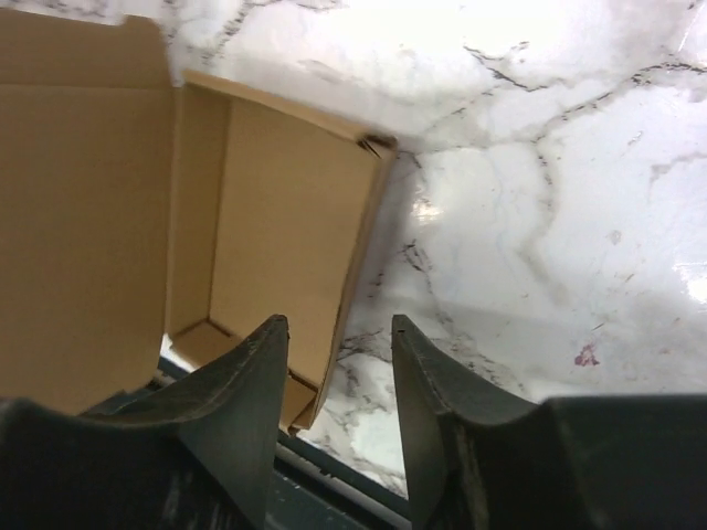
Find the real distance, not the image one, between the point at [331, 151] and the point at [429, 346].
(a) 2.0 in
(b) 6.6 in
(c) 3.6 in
(c)
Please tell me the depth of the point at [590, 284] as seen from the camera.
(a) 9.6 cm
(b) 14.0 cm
(b)
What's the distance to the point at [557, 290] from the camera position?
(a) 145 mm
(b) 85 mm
(a)
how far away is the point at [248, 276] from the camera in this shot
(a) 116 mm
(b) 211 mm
(b)
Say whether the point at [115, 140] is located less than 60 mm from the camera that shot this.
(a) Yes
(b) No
(b)
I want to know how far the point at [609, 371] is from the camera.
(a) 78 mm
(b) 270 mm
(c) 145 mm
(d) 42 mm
(c)
